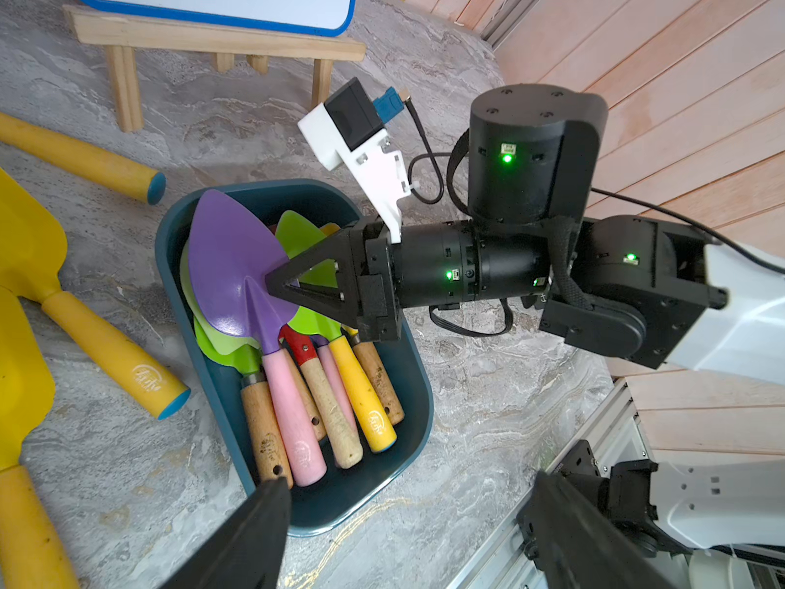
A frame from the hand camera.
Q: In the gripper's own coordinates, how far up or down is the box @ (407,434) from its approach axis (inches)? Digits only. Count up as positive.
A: -6
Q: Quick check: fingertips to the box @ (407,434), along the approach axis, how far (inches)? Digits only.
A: 6
